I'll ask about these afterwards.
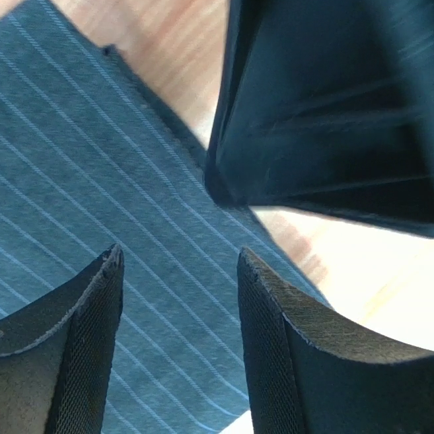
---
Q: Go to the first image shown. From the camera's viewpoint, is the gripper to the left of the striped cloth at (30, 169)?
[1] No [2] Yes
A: 1
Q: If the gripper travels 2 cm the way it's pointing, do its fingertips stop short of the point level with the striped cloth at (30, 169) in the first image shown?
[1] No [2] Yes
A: 2
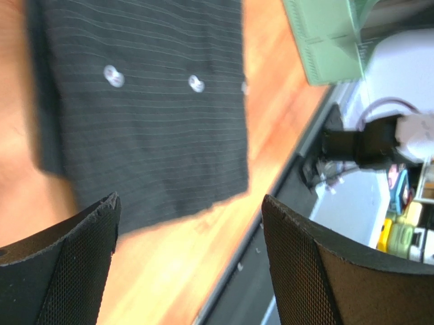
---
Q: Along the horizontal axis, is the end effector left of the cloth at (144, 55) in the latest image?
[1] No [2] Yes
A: 1
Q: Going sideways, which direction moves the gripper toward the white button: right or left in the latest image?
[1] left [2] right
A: 1
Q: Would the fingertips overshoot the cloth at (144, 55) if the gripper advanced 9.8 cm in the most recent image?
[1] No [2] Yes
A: 1
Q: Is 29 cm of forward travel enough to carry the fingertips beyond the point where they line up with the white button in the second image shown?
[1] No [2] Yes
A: 2
